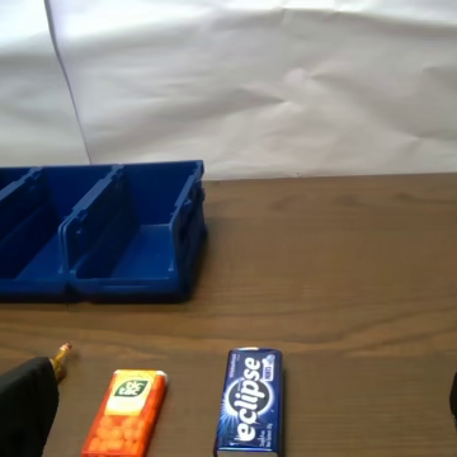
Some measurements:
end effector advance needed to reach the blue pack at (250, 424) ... 89 millimeters
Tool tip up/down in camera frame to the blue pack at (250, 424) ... Down
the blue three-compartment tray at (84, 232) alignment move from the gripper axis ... Left 163 millimeters and down 106 millimeters
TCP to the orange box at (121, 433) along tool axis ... 90 millimeters
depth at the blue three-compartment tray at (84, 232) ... 378 millimeters
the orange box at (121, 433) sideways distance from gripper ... Left 86 millimeters
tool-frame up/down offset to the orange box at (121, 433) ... Down 155 millimeters
